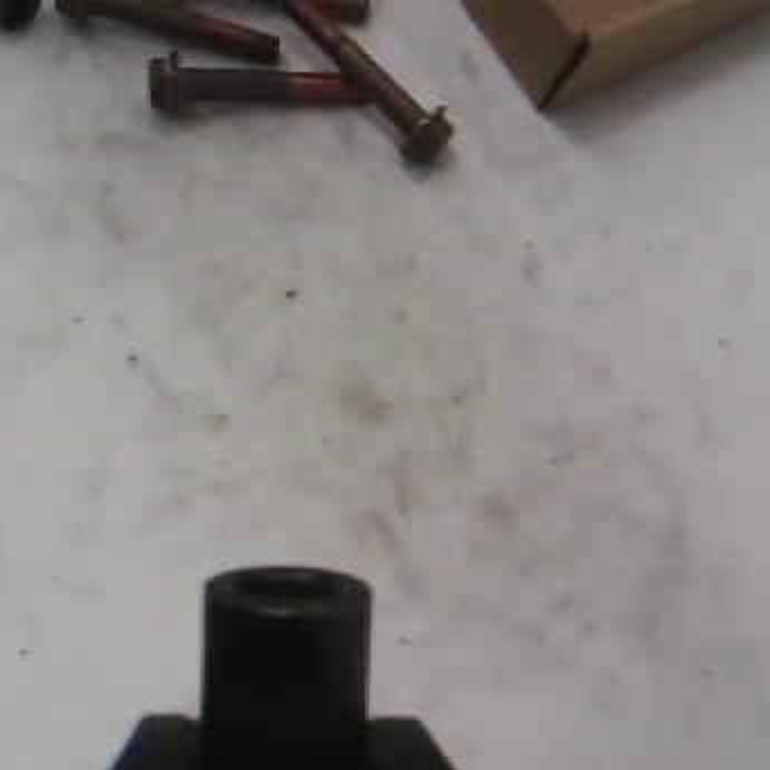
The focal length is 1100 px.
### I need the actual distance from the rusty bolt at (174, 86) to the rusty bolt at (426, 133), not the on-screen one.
The distance is about 8.2 centimeters.

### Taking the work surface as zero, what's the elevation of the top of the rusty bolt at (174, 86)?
It reaches 1.6 centimeters.

